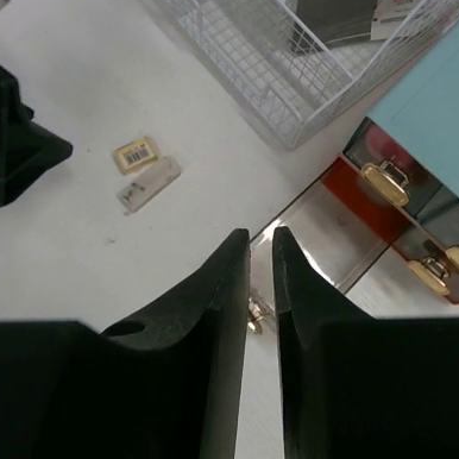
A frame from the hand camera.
Do you know how wide the gold knob at (385, 178) is? Measure in centimeters. Return JSON.
Answer: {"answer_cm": 2.1}
Estimate the distance between the camera and the dirty white eraser at (152, 180). Measure in centimeters. Return JSON.
Answer: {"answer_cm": 41.2}
Tell me the actual length of the gold knob at (385, 178). Measure in centimeters. Return JSON.
Answer: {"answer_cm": 3.5}
Identify whichever of the barcode at (137, 155) and the gold knob at (385, 178) lies farther from the camera. Return JSON.
Answer: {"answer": "barcode"}
